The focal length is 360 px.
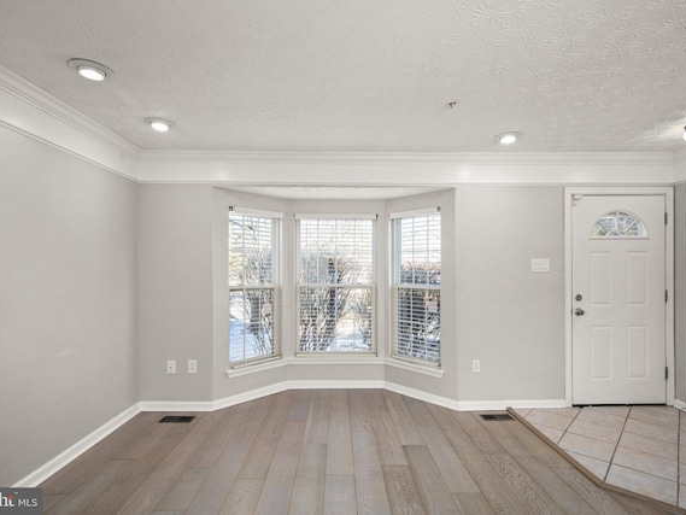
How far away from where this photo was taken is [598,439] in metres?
2.84

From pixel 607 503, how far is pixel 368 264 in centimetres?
286

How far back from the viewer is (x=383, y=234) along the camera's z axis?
4.23 m

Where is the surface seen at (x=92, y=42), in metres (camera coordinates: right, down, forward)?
(-1.23, -1.06, 1.76)

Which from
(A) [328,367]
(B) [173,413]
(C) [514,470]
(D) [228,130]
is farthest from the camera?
(A) [328,367]

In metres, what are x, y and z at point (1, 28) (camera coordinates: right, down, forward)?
(-1.57, -1.06, 1.65)

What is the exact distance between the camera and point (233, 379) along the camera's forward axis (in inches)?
144

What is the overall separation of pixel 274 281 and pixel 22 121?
254cm

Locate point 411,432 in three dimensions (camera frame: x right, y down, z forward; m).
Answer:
(0.58, 1.48, 3.00)

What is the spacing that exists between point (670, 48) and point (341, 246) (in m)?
3.13

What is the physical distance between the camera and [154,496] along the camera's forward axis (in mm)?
2168

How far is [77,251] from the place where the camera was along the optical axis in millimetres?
2675

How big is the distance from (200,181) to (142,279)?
1100 millimetres

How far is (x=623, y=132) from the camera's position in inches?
113

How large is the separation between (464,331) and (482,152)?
1.75 metres

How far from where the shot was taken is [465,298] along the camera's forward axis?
3519 millimetres

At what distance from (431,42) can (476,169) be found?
2.02 m

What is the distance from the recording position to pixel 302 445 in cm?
278

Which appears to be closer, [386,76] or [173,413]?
[386,76]

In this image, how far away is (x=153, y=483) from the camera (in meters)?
2.31

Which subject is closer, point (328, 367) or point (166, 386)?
point (166, 386)

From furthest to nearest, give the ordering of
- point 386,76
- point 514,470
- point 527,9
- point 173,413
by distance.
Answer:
point 173,413, point 514,470, point 386,76, point 527,9
